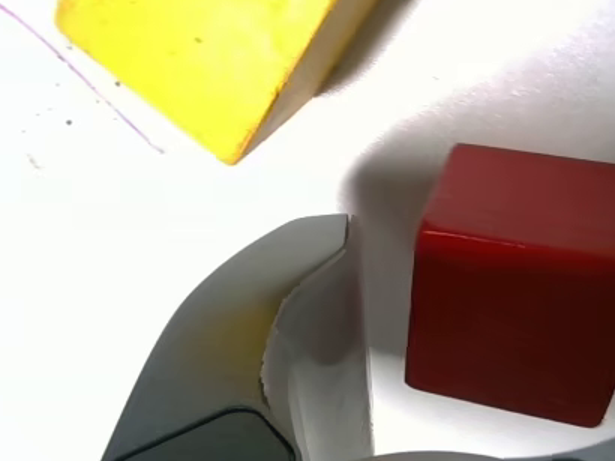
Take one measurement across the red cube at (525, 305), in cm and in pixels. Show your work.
Physical size ≈ 5.4 cm
Opposite edges: (504, 409), (556, 157)
Size in the image = √((556 - 504)² + (409 - 157)²) = 257 px
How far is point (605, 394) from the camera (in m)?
0.107
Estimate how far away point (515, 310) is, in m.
0.103
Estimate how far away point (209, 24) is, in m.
0.094
